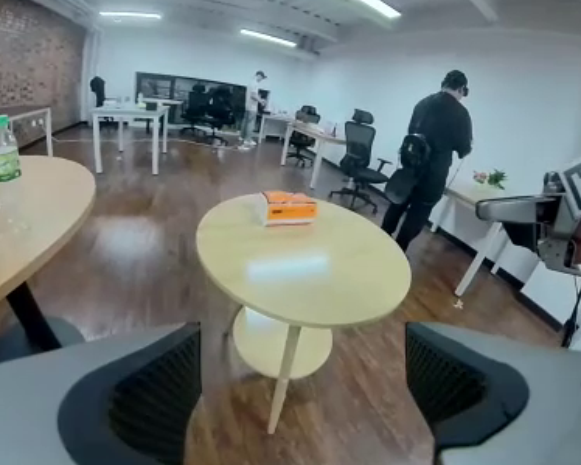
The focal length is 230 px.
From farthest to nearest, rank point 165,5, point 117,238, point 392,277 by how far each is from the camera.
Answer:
point 165,5, point 117,238, point 392,277

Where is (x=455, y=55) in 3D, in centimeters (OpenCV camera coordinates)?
(202.7, -215.2, 201.1)

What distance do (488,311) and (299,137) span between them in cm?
420.3

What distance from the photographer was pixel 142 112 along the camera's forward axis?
7.436ft

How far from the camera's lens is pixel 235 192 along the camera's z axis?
2.659 metres

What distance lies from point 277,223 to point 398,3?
12.914ft

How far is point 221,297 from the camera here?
52.11 inches

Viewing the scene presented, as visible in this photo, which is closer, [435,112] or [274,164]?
[435,112]

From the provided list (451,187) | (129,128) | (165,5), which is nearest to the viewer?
(451,187)

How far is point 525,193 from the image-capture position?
5.495 ft

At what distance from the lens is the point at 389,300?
0.480 metres

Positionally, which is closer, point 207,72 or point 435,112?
point 435,112

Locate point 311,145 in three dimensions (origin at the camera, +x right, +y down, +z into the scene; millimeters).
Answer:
(425, -1806, 4643)

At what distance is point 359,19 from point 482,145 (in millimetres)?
3343

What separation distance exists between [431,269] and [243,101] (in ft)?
17.453

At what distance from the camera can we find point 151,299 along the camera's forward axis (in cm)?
119.0

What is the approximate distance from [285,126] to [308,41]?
235.7cm

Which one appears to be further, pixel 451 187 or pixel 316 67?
pixel 316 67

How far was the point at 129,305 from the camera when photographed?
1.118 meters

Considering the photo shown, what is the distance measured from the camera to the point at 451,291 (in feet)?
5.582

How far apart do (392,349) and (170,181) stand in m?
2.718

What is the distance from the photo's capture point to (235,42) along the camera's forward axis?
4.439m

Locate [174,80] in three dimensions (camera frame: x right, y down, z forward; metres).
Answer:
(-2.751, -3.456, 4.521)
